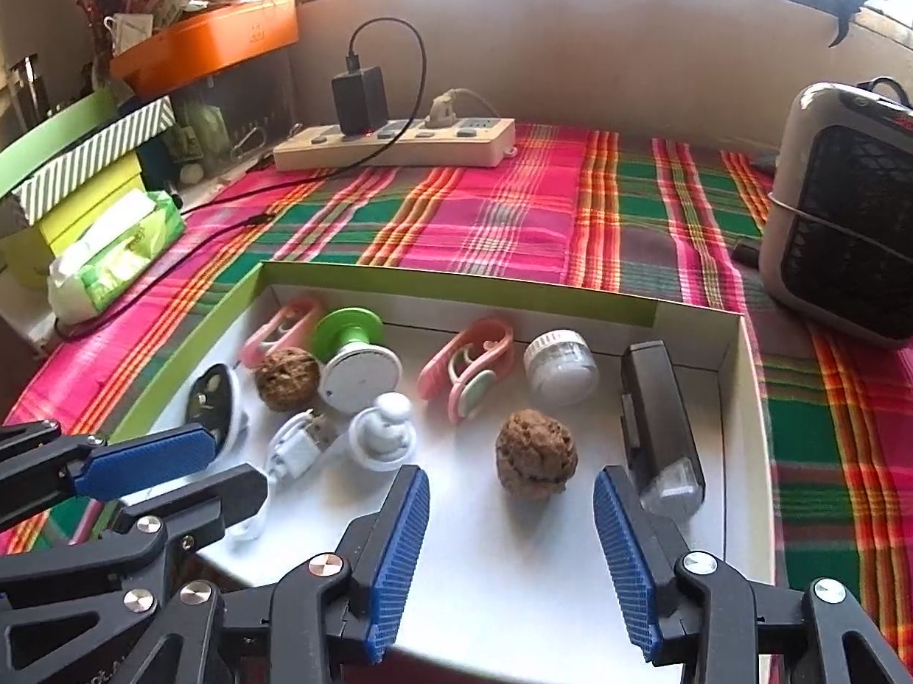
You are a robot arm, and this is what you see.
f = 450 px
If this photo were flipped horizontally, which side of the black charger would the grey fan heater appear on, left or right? left
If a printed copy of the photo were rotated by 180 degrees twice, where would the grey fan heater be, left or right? right
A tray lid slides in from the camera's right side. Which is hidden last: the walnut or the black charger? the black charger
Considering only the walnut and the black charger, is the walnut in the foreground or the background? the foreground
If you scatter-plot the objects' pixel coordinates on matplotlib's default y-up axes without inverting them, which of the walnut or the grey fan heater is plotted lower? the grey fan heater
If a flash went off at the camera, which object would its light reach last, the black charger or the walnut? the black charger
